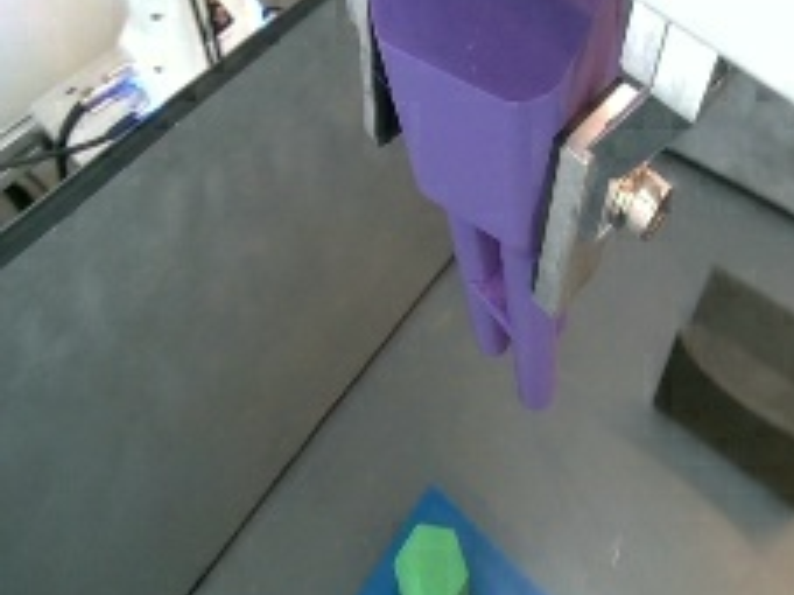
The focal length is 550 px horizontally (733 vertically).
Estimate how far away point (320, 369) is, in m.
0.461
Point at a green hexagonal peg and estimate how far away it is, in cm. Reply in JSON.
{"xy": [431, 565], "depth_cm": 30.4}
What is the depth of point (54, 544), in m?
0.356
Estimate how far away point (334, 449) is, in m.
0.453
